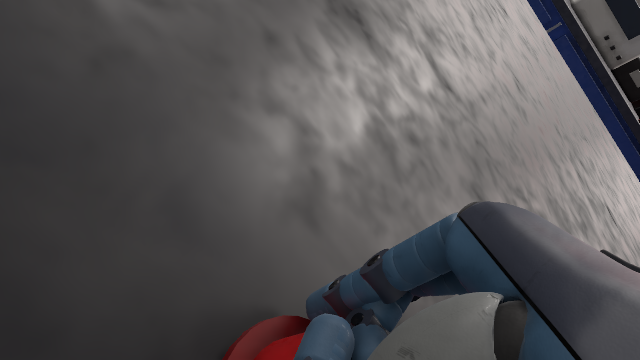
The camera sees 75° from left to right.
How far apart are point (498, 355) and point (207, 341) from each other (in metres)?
0.10

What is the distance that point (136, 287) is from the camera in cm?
13.1

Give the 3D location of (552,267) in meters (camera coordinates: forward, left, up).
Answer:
(0.075, -0.042, -0.016)

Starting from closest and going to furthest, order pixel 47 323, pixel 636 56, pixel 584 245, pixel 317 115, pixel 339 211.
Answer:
pixel 584 245 → pixel 47 323 → pixel 339 211 → pixel 317 115 → pixel 636 56

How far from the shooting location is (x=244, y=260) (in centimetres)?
16.4

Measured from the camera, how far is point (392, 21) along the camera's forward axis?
385 mm

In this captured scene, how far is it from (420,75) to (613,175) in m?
0.84

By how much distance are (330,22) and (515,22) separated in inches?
29.96

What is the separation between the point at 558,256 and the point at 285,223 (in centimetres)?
12.5

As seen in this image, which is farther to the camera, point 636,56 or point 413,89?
point 636,56

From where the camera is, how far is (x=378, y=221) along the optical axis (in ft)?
0.78

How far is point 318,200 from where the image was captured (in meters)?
0.21

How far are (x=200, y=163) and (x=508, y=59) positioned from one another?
0.65m

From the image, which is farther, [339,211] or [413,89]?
[413,89]

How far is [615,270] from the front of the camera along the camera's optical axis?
71 mm

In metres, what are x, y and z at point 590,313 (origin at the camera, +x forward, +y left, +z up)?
(0.062, -0.040, -0.020)

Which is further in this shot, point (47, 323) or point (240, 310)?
point (240, 310)

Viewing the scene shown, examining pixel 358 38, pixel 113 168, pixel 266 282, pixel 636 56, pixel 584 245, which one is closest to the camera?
pixel 584 245

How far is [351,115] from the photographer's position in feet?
0.87

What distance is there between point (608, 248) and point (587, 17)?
9.323 ft

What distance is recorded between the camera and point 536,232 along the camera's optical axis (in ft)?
0.29

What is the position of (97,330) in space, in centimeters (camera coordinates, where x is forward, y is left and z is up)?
(11.9, 6.3, -4.3)

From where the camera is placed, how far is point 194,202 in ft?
0.52
